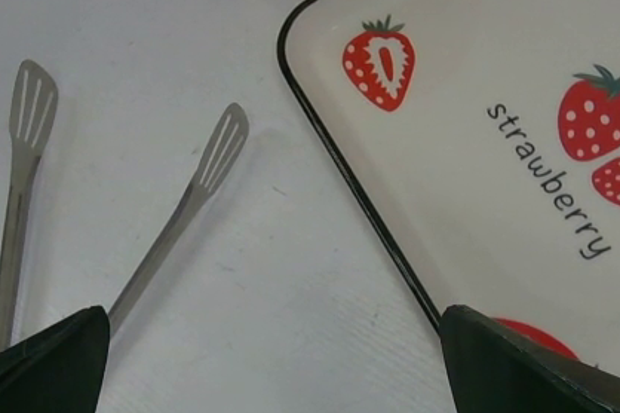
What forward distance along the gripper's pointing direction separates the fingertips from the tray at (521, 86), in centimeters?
About 21.7 cm.
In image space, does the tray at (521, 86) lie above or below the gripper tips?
Above.
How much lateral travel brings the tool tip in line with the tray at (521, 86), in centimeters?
14.9 cm to the right.
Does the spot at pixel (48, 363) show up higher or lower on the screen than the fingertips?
Lower.
